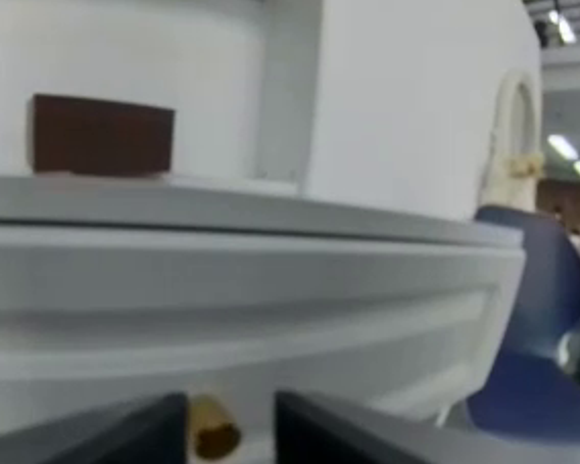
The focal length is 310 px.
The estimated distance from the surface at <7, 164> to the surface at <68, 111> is 344 millimetres.
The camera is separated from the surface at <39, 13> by 428 millimetres.
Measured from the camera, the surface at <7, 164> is 452 millimetres away.
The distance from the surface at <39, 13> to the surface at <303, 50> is 554 millimetres.
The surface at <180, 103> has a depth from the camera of 627 millimetres.
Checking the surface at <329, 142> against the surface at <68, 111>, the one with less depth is the surface at <68, 111>.
